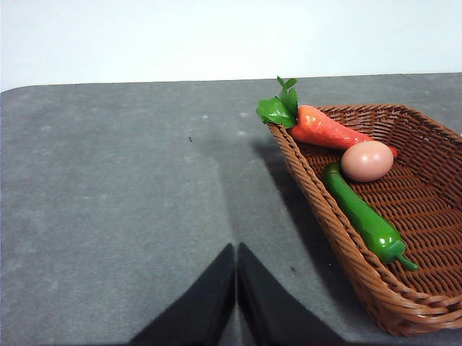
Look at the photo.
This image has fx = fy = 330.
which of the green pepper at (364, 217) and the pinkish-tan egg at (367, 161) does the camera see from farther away the pinkish-tan egg
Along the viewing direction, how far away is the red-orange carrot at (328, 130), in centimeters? 37.3 cm
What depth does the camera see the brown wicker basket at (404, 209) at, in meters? 0.330 m
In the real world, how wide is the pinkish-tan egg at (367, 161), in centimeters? 5.3 cm
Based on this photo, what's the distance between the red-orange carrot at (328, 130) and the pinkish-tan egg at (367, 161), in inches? 2.2 in
